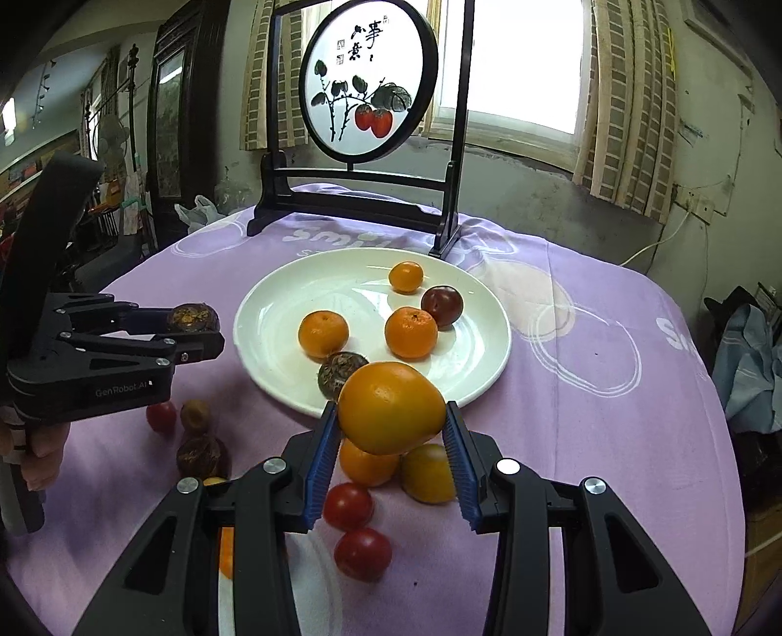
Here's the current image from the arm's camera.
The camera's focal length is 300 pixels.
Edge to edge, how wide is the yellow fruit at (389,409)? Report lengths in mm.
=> Best guess: 38 mm.
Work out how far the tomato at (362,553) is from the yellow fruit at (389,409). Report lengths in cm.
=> Best guess: 9.0 cm.
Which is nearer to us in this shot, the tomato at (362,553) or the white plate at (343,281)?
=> The tomato is in front.
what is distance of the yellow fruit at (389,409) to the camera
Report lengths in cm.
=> I'd say 10.0 cm.
